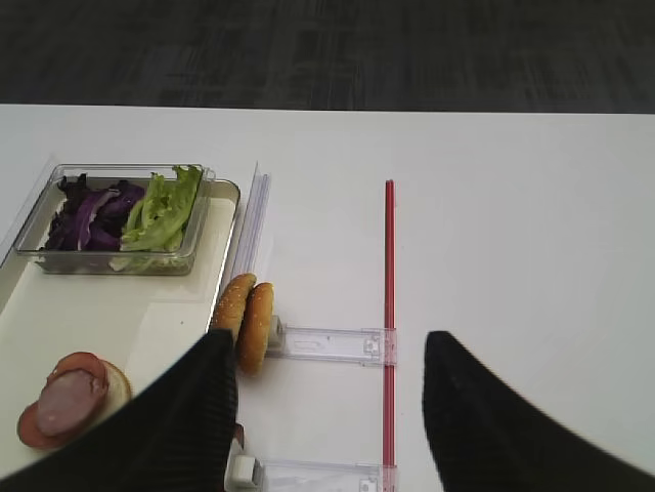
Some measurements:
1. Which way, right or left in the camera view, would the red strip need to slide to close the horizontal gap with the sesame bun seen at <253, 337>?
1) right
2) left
2)
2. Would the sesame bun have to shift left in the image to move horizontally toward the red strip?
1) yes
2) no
2)
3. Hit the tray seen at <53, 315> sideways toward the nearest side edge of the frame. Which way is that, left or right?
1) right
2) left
2)
